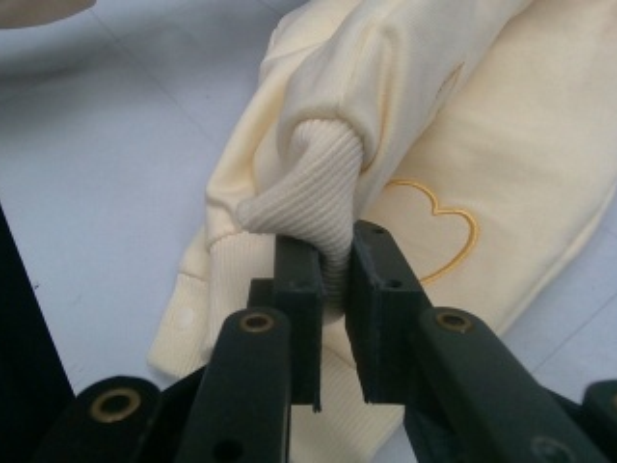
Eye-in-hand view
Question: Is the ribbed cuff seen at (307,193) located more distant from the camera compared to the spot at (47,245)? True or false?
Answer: false

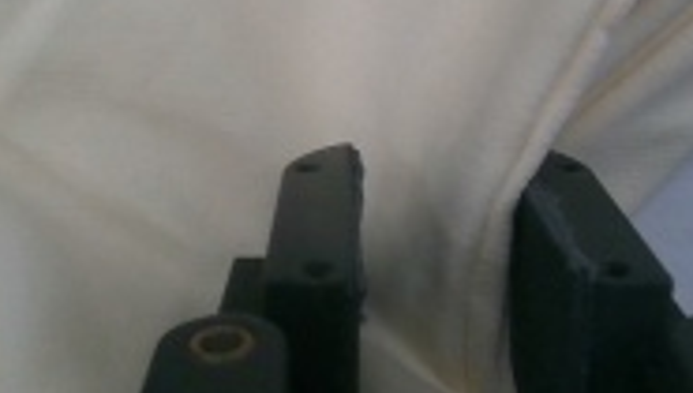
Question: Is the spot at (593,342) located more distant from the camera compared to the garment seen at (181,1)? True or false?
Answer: false

